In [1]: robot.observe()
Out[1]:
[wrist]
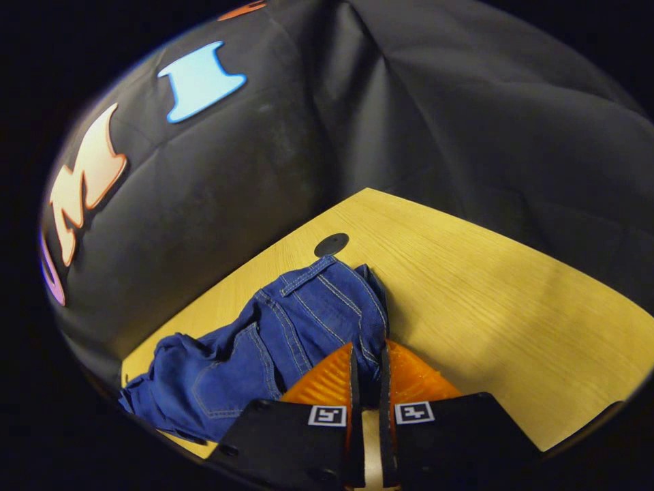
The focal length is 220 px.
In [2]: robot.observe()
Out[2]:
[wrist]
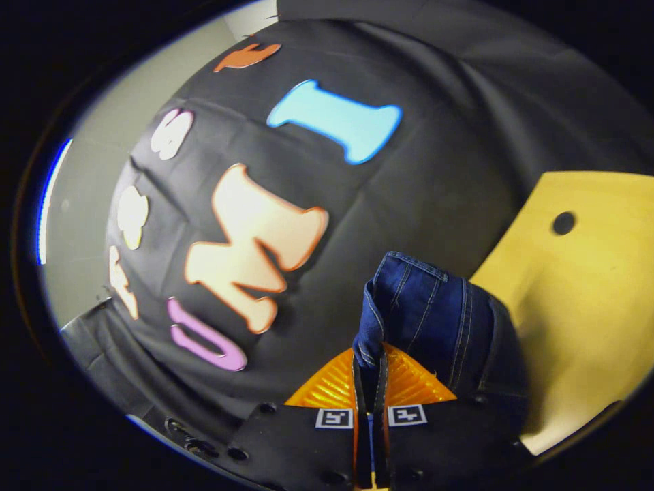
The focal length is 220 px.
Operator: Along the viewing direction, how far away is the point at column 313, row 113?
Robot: 39.5 cm.
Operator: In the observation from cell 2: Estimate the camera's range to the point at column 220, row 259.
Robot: 50.7 cm.
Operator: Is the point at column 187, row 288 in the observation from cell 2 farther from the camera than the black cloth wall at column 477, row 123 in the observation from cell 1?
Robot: Yes.
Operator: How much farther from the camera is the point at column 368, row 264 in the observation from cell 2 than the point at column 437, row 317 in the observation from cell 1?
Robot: 32.4 cm.
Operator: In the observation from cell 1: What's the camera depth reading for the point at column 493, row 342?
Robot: 10.2 cm.
